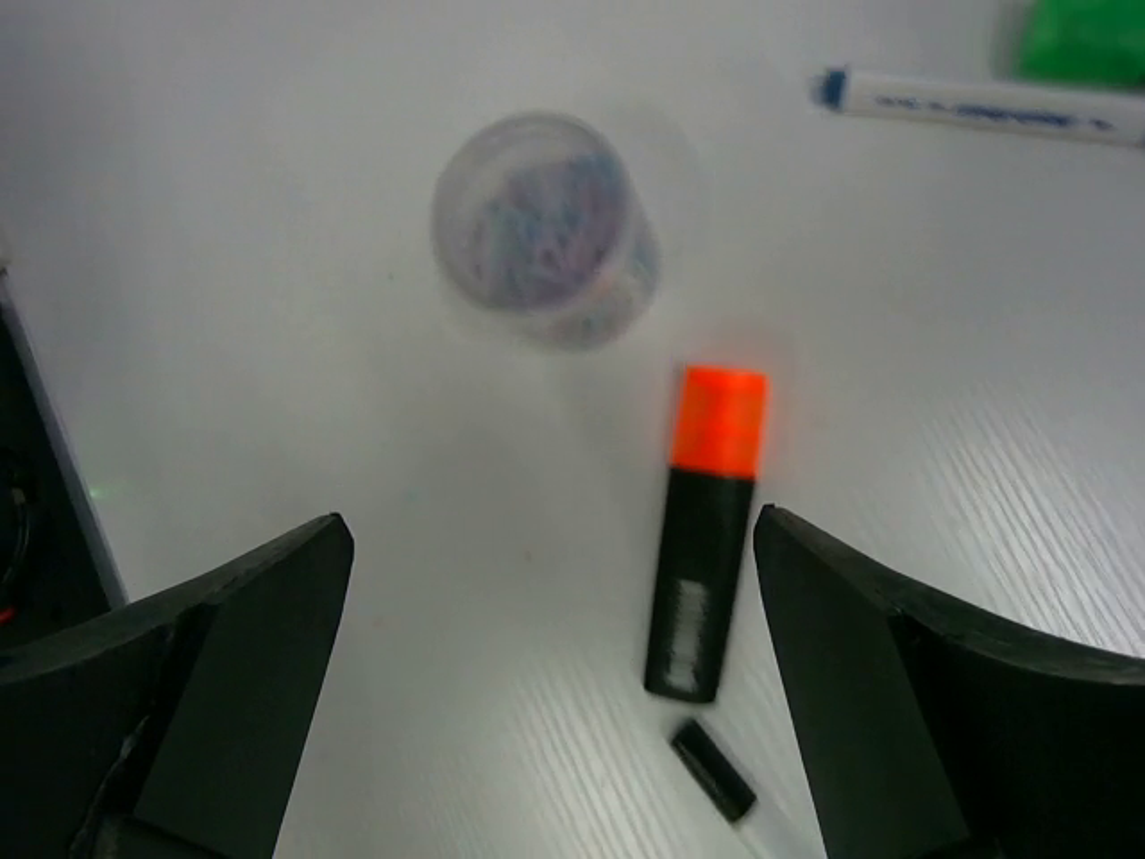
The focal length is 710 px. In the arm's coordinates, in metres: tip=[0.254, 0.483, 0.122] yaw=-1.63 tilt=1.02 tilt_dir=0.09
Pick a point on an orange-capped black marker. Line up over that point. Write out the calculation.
Orange-capped black marker: pixel (721, 416)
Where the gripper would land: (622, 527)
Error right in the image ≈ 0.033 m
Error up in the image ≈ 0.033 m
Image right, in the arm's axes = (cos(yaw), sin(yaw)) = (cos(-1.63), sin(-1.63)) = (-0.059, -0.998)
Image up, in the arm's axes = (-sin(yaw), cos(yaw)) = (0.998, -0.059)
Move = error right · image right + error up · image up = 0.033 · (-0.059, -0.998) + 0.033 · (0.998, -0.059) = (0.031, -0.035) m
Goal = tip + move = (0.254, 0.483) + (0.031, -0.035) = (0.285, 0.448) m
Length of the move = √(0.031² + (-0.035)²) = 0.047 m
Lined up before moving (within 0.02 m)? 0.047 ≥ 0.02, so no
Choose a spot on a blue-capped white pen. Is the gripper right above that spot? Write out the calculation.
Blue-capped white pen: pixel (1024, 108)
Where the gripper would land: (622, 527)
Error right in the image ≈ 0.124 m
Error up in the image ≈ 0.121 m
Image right, in the arm's axes = (cos(yaw), sin(yaw)) = (cos(-1.63), sin(-1.63)) = (-0.059, -0.998)
Image up, in the arm's axes = (-sin(yaw), cos(yaw)) = (0.998, -0.059)
Move = error right · image right + error up · image up = 0.124 · (-0.059, -0.998) + 0.121 · (0.998, -0.059) = (0.113, -0.131) m
Goal = tip + move = (0.254, 0.483) + (0.113, -0.131) = (0.367, 0.352) m
Length of the move = √(0.113² + (-0.131)²) = 0.173 m
Lined up (within 0.02 m)? 0.173 ≥ 0.02, so no
